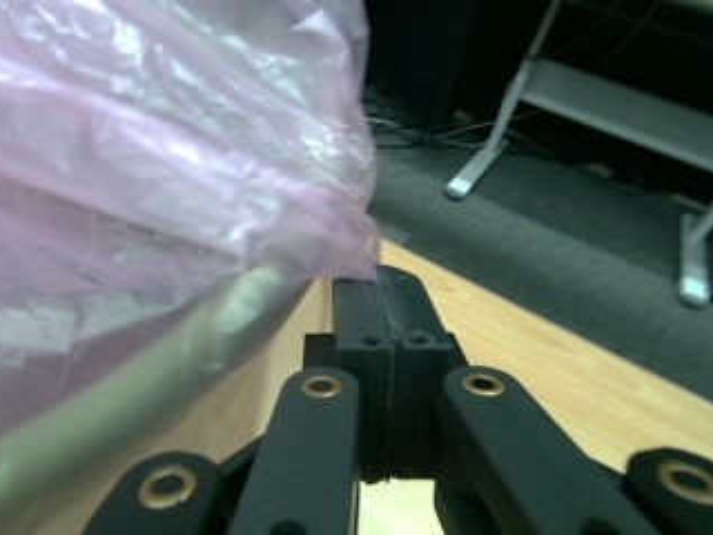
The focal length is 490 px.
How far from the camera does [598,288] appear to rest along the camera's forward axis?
1.441 m

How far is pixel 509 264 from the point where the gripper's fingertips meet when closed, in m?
1.402

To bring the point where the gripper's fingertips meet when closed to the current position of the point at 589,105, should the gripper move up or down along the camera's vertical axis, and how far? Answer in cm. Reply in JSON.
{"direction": "up", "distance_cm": 54.1}

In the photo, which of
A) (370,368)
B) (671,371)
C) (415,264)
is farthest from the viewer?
(671,371)

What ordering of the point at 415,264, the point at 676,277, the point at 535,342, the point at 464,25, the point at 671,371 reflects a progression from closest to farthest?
the point at 535,342 → the point at 415,264 → the point at 671,371 → the point at 464,25 → the point at 676,277

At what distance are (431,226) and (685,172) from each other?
100.8 centimetres

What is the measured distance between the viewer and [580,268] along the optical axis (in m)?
1.492

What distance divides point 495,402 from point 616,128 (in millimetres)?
1839

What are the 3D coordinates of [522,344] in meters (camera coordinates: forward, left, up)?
(0.353, -0.118, -0.055)

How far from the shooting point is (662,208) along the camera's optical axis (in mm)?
1827

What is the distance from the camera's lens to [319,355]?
85mm

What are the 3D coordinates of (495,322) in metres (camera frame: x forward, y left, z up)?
(0.364, -0.102, -0.040)

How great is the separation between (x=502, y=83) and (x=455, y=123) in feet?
0.726

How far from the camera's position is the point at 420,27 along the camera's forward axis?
1569mm

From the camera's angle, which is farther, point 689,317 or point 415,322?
point 689,317

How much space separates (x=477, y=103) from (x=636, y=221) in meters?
0.698

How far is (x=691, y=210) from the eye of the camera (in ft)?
5.967

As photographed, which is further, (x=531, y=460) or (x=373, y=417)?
(x=373, y=417)

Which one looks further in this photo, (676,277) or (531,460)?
(676,277)

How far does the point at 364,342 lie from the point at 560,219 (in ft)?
5.658

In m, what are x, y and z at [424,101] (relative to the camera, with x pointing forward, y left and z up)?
(1.660, -0.229, 0.565)

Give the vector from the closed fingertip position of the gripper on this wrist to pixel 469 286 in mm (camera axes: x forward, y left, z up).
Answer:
(273, -85, -8)

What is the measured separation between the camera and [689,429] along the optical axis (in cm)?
33.0

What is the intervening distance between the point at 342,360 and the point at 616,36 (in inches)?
74.69

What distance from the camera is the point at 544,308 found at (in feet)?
4.400

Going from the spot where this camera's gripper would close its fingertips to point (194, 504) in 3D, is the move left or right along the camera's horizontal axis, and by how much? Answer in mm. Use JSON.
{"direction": "left", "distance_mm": 20}

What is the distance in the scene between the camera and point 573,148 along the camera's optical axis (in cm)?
191.3
